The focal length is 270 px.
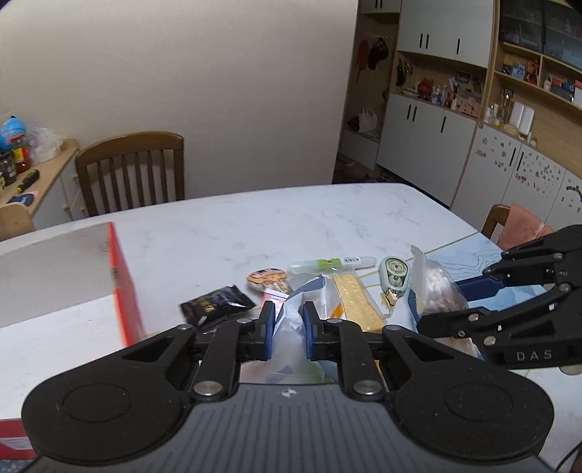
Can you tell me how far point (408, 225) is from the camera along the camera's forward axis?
54.6cm

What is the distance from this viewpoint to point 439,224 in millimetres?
568

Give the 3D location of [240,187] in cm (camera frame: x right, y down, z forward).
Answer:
(-22.9, -26.8, 130.4)

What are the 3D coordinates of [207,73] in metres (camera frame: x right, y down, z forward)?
(-0.329, -0.687, 0.922)

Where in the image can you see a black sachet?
[214, 303]

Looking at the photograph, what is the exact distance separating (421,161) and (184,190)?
2.034 metres

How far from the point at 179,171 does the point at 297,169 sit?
635 millimetres

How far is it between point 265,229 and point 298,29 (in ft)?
3.471

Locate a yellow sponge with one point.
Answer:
[354, 298]

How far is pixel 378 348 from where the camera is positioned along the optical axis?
0.291ft

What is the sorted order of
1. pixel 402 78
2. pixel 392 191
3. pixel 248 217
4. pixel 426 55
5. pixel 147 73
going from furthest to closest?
pixel 402 78 → pixel 426 55 → pixel 147 73 → pixel 392 191 → pixel 248 217

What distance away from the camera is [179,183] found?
3.389 ft

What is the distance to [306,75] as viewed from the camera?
1117mm

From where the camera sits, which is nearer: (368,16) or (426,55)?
(426,55)

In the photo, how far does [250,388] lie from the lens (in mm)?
61

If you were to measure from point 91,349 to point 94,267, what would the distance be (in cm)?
10.2

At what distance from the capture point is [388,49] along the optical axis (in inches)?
92.60

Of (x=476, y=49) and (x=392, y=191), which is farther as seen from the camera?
(x=476, y=49)

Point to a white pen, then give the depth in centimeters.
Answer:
(333,261), 39.2 centimeters

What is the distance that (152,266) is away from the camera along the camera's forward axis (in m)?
0.370

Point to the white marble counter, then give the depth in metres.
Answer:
(254, 226), 0.481 metres
